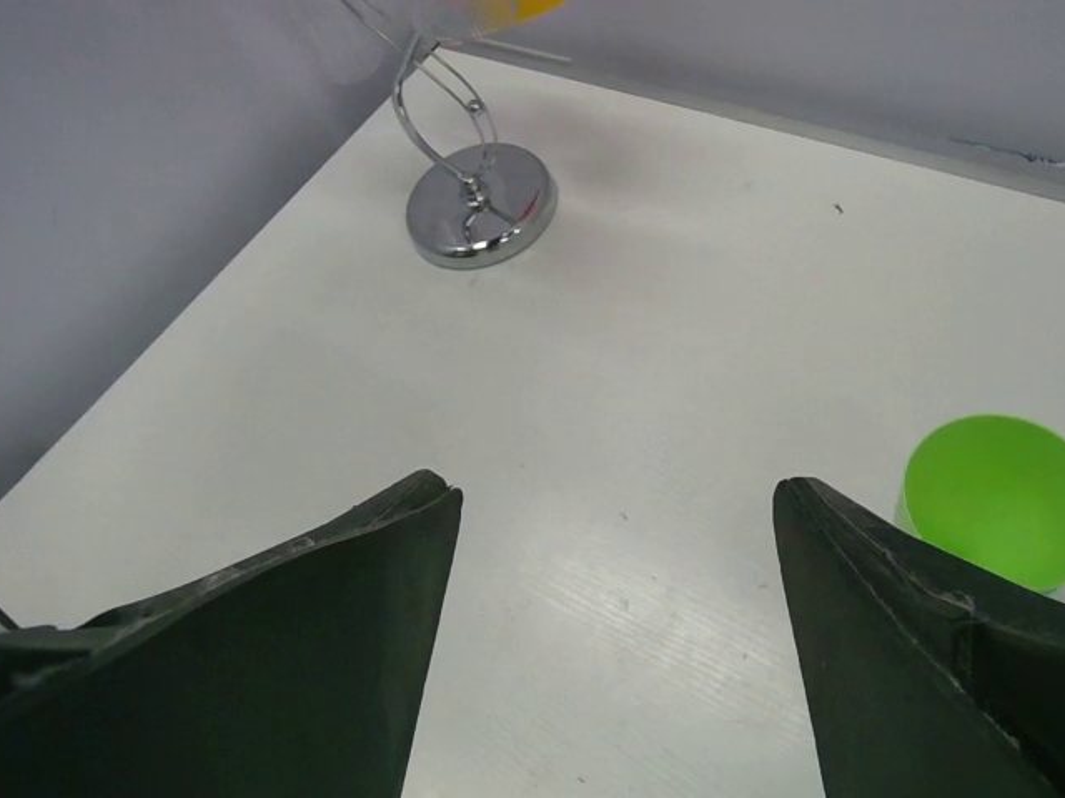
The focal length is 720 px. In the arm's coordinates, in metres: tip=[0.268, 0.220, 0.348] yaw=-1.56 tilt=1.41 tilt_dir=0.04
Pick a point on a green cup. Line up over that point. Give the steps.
Green cup: at (1000, 491)
Where the gripper would land: (727, 707)
Error right in the image ≈ 0.149 m
Error up in the image ≈ 0.079 m
Image right, in the arm's axes = (cos(yaw), sin(yaw)) = (cos(-1.56), sin(-1.56)) = (0.011, -1.000)
Image up, in the arm's axes = (-sin(yaw), cos(yaw)) = (1.000, 0.011)
Move = error right * image right + error up * image up = 0.149 * (0.011, -1.000) + 0.079 * (1.000, 0.011) = (0.081, -0.148) m
New position = tip + move = (0.268, 0.220) + (0.081, -0.148) = (0.349, 0.072) m
Distance to move = sqrt(0.081^2 + (-0.148)^2) = 0.169 m
Already lined up (within 0.02 m)? 0.169 >= 0.02, so no
